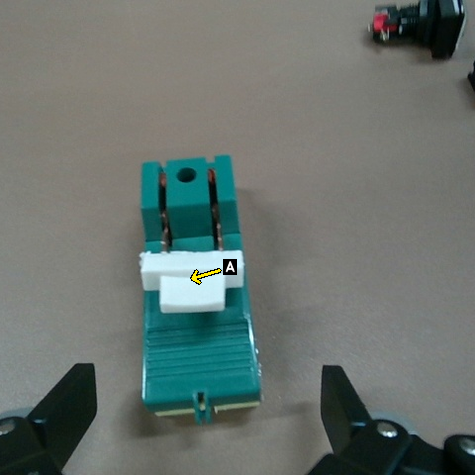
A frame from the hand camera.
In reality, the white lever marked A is 2 centimeters wide.
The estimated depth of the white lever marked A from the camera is 14 centimeters.
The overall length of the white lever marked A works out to 4 centimeters.
